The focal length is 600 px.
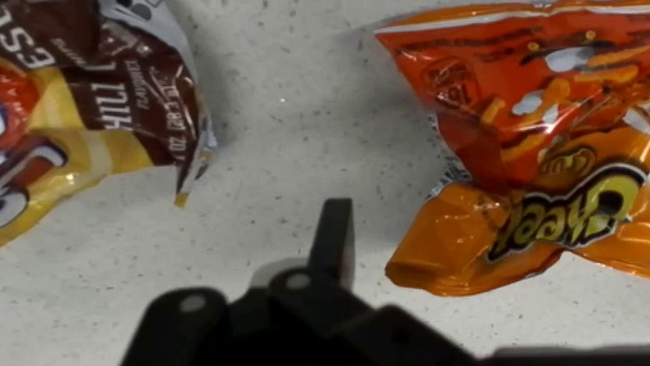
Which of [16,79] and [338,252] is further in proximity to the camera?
[16,79]

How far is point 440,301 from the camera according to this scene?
0.303 metres

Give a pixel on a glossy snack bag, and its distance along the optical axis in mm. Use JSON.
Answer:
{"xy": [551, 151], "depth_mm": 189}

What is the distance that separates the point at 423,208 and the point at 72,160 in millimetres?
122

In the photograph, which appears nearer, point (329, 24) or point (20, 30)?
point (20, 30)

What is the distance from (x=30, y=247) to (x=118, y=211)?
45 millimetres

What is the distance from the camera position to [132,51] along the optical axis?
186mm

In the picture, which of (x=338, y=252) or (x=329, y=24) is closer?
(x=338, y=252)

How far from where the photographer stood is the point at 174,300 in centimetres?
11.3

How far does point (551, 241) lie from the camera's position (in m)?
0.199

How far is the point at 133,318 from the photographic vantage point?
1.012ft

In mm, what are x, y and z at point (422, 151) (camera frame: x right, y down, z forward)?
(41, -13, 245)

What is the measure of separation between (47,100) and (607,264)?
0.636ft

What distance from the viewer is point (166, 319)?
10.7 cm

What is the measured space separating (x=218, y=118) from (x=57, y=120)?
2.35 inches

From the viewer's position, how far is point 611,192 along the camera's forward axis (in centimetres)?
18.6

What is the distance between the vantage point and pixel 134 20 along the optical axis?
18.2 cm

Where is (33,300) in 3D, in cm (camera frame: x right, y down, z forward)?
(-13.3, 5.3, 30.0)

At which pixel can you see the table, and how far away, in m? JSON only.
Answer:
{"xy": [282, 68], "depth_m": 0.223}
